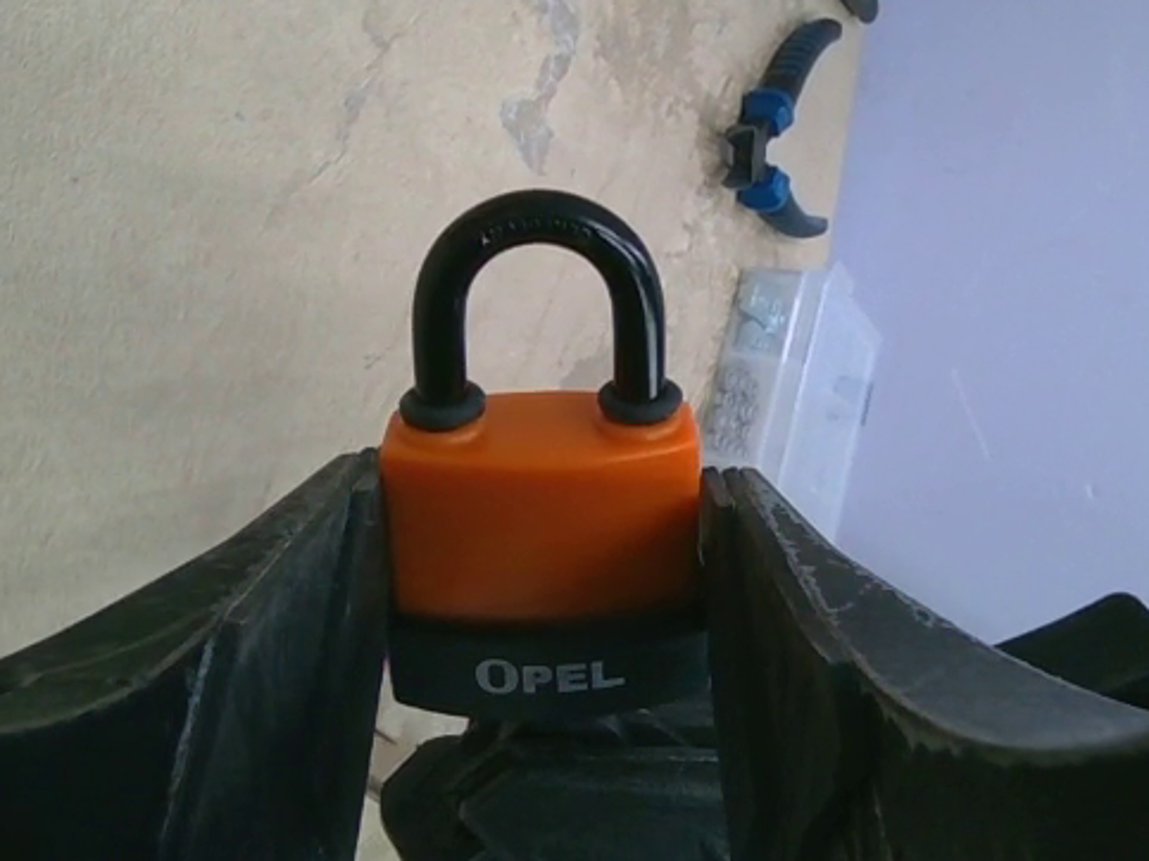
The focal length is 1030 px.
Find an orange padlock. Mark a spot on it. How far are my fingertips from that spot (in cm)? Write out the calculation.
Where the fingertips would meet: at (550, 486), depth ≈ 14.8 cm
Orange padlock: at (541, 503), depth ≈ 12.8 cm
Forward = object depth − fingertip depth = 12.8 − 14.8 = -2.0 cm
Right of the fingertips ≈ 0.0 cm
Down from the fingertips ≈ -0.1 cm
Total distance = √(forward² + right² + down²) = √((-2.0)² + 0.0² + (-0.1)²) = 2.0 cm
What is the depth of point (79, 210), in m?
0.197
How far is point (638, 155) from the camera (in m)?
0.398
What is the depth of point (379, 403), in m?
0.286
